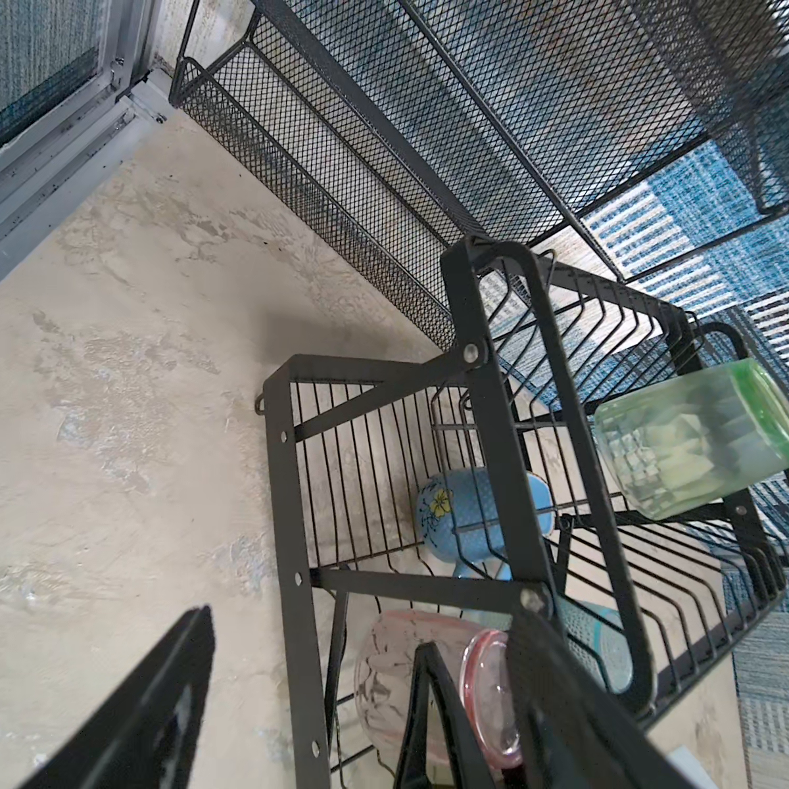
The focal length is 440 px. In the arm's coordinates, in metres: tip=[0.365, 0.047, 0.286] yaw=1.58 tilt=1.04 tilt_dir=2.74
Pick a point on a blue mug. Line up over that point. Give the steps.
Blue mug: pixel (444, 505)
Going straight down, the gripper lands at: (137, 615)
Error right in the picture ≈ 0.237 m
Error up in the picture ≈ 0.085 m
Picture right, in the arm's axes = (cos(yaw), sin(yaw)) = (cos(1.58), sin(1.58)) = (-0.009, 1.000)
Picture up, in the arm's axes = (-sin(yaw), cos(yaw)) = (-1.000, -0.009)
Move = error right × picture right + error up × picture up = 0.237 × (-0.009, 1.000) + 0.085 × (-1.000, -0.009) = (-0.087, 0.236) m
Target = tip + move = (0.365, 0.047) + (-0.087, 0.236) = (0.278, 0.283) m
Length of the move = √((-0.087)² + 0.236²) = 0.252 m
Lined up already (within 0.02 m)? 0.252 ≥ 0.02, so no
